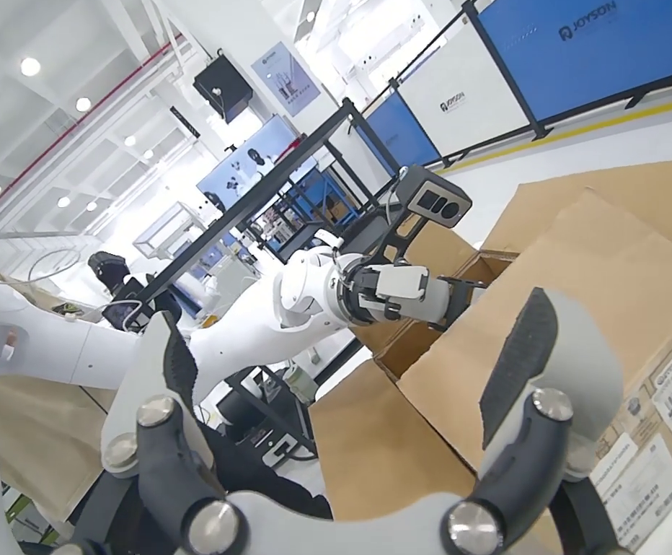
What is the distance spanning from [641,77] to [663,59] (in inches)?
6.80

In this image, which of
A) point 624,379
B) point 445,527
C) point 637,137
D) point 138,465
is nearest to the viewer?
point 445,527

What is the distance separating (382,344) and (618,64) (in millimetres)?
2650

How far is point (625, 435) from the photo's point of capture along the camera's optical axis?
231mm

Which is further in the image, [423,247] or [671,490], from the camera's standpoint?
[423,247]

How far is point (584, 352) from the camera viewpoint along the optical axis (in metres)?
0.074

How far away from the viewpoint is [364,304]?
0.298m

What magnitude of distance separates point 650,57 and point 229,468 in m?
2.931

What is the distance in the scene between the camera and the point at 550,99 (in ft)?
8.265

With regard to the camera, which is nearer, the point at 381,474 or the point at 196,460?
the point at 196,460

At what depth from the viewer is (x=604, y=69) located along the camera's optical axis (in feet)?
6.704

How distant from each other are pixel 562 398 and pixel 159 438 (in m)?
0.085

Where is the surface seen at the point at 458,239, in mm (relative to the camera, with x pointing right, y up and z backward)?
(194, 53, -549)

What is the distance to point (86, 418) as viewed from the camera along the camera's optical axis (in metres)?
0.828

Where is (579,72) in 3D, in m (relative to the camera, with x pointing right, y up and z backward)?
(1.663, 1.399, -2.189)

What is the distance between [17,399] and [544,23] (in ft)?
10.302

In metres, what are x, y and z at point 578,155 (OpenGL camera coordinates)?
(1.574, 0.777, -2.113)

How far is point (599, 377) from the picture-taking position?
7.2cm

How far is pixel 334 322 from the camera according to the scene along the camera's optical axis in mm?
411

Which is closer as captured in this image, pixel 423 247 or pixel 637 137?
pixel 423 247

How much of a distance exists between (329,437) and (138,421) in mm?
362

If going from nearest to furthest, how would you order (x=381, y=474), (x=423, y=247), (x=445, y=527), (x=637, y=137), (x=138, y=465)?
(x=445, y=527)
(x=138, y=465)
(x=381, y=474)
(x=423, y=247)
(x=637, y=137)

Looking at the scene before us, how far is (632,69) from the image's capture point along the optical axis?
1913 mm
